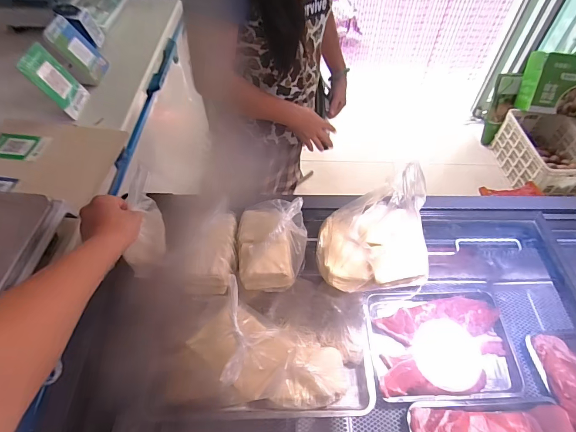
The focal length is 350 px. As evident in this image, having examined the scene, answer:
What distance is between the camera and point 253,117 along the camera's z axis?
92.7 cm

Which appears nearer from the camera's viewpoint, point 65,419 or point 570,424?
point 65,419

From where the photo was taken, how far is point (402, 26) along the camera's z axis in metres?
2.138

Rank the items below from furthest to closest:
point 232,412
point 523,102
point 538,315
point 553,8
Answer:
point 523,102, point 553,8, point 538,315, point 232,412

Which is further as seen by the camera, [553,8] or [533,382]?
[553,8]

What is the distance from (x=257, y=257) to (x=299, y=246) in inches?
3.47

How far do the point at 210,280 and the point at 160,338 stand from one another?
165 mm

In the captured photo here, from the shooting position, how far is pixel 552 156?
2151 mm

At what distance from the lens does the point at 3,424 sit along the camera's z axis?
27.3 centimetres

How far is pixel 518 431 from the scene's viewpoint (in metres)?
0.809

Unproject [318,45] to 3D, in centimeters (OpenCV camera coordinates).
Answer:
(8.1, -43.1, 88.0)

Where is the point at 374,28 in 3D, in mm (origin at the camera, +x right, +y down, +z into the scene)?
(550, -1180, 2170)

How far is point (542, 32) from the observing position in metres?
1.959

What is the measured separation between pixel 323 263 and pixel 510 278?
27.66 inches

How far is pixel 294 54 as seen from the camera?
78.4 cm

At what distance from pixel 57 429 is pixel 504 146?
2.613 meters

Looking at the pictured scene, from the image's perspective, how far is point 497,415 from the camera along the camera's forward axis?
0.834 m

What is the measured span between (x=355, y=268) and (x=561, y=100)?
230.0 cm

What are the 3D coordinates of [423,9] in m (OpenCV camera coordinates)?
(0.823, -1.242, 2.061)

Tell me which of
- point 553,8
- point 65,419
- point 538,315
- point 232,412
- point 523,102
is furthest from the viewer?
point 523,102

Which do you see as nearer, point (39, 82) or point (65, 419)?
point (65, 419)

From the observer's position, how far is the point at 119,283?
0.656 metres

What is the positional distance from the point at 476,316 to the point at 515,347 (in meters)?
0.125
